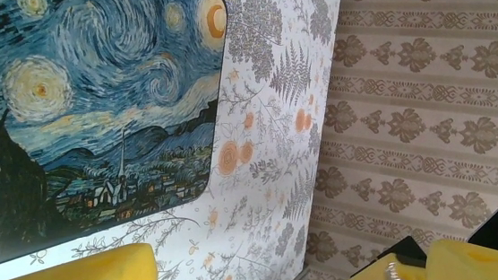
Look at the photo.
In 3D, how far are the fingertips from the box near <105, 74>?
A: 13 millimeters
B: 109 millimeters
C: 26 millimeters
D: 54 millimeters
B: 109 millimeters
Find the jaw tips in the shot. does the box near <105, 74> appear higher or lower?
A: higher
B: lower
A: higher
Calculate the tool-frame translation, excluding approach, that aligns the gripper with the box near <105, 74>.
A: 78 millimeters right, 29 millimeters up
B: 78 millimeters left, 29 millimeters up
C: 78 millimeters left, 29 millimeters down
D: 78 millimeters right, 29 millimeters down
B: 78 millimeters left, 29 millimeters up
